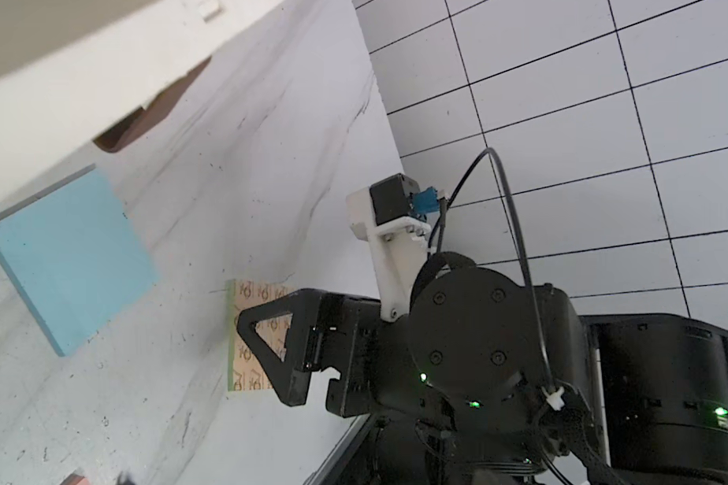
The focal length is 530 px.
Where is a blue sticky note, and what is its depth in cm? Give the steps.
Position in the image: (65, 244)
Edge pixels: (37, 194), (111, 318)
Size in pixels = √((111 - 37)² + (318 - 194)²) = 144 px
Physical size ≈ 8.1 cm
Distance from the camera = focal length · physical size / size in pixels = 530 · 8.1 / 144 = 29.8 cm
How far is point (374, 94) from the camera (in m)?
0.651
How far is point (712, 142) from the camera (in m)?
0.547
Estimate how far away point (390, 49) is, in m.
0.701
